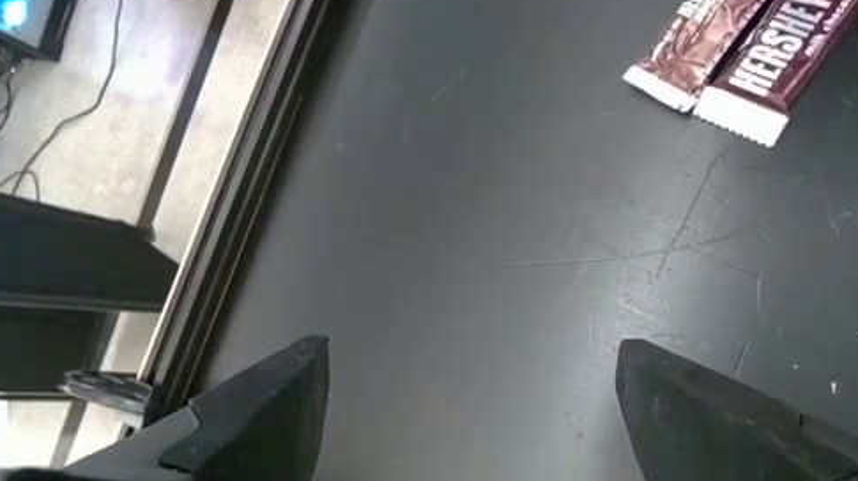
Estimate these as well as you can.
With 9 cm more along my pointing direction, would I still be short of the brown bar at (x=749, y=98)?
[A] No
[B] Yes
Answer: B
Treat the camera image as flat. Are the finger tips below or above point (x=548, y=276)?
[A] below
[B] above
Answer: A
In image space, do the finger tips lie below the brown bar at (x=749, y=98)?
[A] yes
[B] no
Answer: A
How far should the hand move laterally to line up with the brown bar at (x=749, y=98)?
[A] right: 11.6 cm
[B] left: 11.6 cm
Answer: A
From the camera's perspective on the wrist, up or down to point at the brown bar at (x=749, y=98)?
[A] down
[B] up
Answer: B
